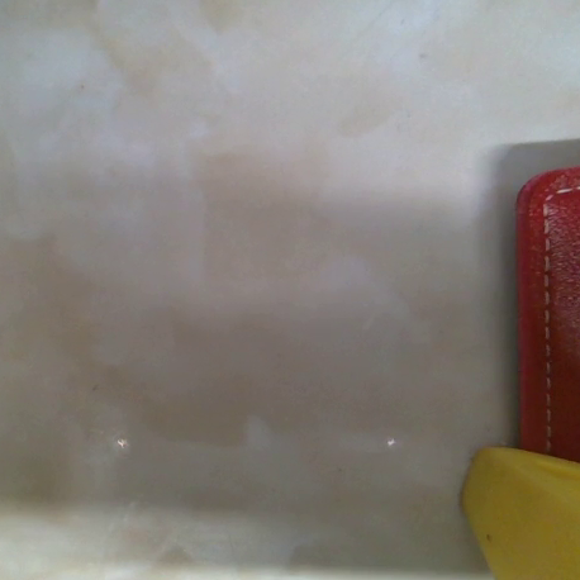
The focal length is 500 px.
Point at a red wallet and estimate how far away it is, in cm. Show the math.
Pixel: (565, 205)
Opposite edges: (555, 455), (577, 167)
Apparent size = √((577 - 555)² + (455 - 167)²) = 289 px
Actual size ≈ 4.9 cm
Depth = focal length × actual size / apparent size = 500 × 4.9 / 289 = 8.5 cm
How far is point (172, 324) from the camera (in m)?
0.091
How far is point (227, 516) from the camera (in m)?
0.096
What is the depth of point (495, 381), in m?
0.089
